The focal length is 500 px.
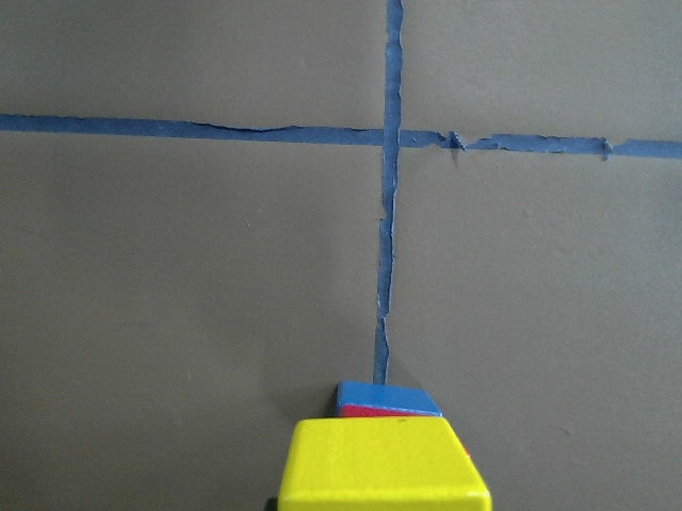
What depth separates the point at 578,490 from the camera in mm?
282

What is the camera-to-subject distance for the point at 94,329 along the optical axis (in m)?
0.284

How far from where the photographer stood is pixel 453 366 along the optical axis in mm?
285

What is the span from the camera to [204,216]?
0.944 ft

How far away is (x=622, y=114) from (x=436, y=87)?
0.111m

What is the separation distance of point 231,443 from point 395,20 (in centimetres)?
26.4

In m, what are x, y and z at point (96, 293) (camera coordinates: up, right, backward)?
(-0.020, -0.141, -0.285)

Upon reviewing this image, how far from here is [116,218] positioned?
287 mm

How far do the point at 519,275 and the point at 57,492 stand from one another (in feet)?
0.959

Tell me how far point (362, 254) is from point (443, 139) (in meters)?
0.082

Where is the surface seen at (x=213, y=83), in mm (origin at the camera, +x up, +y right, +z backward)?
(103, -75, -291)

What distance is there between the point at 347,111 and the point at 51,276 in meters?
0.196

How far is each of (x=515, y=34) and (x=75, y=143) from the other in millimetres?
266

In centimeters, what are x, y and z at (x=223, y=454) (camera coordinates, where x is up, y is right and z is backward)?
(-11.2, -6.7, -28.2)

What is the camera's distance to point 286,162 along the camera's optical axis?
0.289 m

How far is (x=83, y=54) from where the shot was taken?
0.291 meters

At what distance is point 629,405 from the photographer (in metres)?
0.284

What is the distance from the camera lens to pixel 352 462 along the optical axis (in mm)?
131
